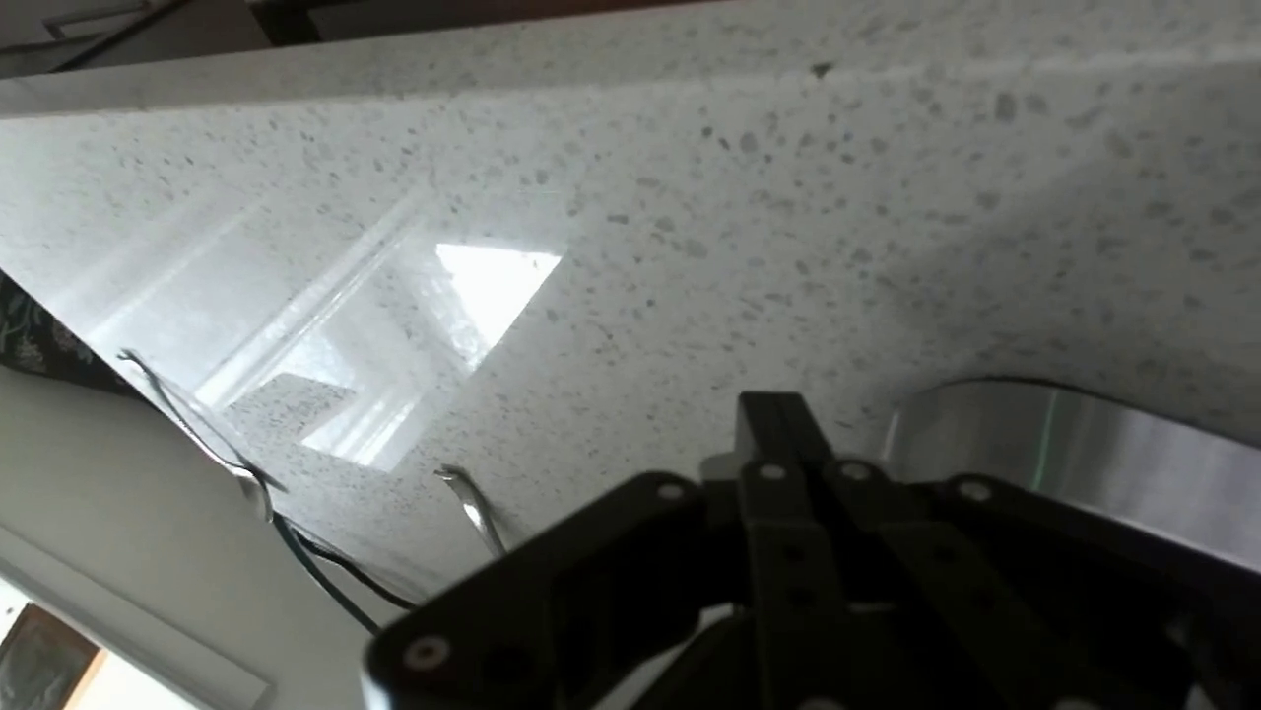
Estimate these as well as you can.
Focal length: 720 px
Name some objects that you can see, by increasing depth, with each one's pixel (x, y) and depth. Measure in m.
- silver metal utensil: [477, 509], 0.392 m
- silver metal utensil: [253, 481], 0.588 m

